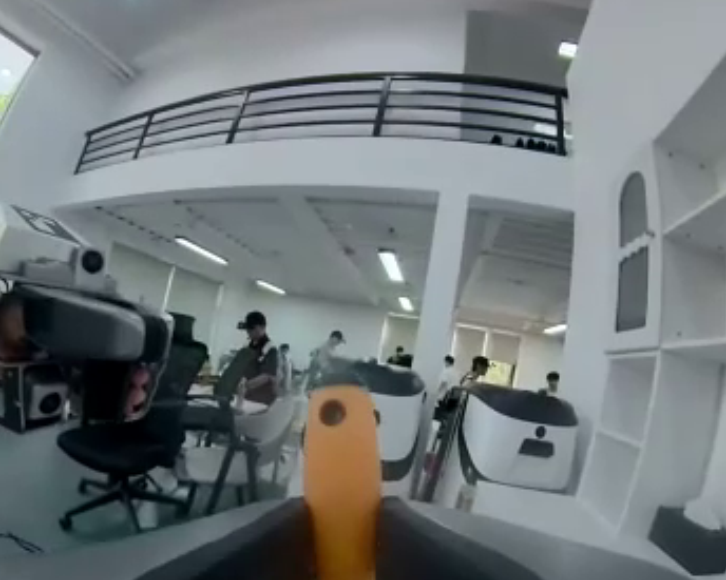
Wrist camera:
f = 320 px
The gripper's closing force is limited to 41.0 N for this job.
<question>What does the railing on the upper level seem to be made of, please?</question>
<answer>Dark painted metal</answer>
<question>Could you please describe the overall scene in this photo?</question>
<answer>This is a bright, white-walled indoor workspace with an upper level behind a dark railing. Several people, some wearing caps, are in the background near white machines with dark tops, and a black office chair is on the left. White shelving stands on the right, and an orange piece sticks up in the foreground.</answer>
<question>How far is the spot at (543,114) from me, looking through this camera? Reply in plain English.</question>
<answer>It's 2.51 metres away.</answer>
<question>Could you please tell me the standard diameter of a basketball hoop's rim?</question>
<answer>A standard basketball rim is 18 inches, or about 46 cm, in diameter.</answer>
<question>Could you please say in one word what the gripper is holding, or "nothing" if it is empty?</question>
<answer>Nothing</answer>
<question>Looking at this photo, would you say the spot at (83,351) is nearer to the camera than the spot at (545,526)? Return a boolean.</question>
<answer>True</answer>
<question>At what distance from the camera does the balcony railing at pixel (319,117) appear? Reply in plain English.</question>
<answer>2.82 metres from the camera.</answer>
<question>Need to know the nearer one: the spot at (332,306) or the spot at (294,203). Reply in plain English.</question>
<answer>It's the spot at (294,203).</answer>
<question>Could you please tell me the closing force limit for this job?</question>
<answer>The closing force is limited to 41.0 N.</answer>
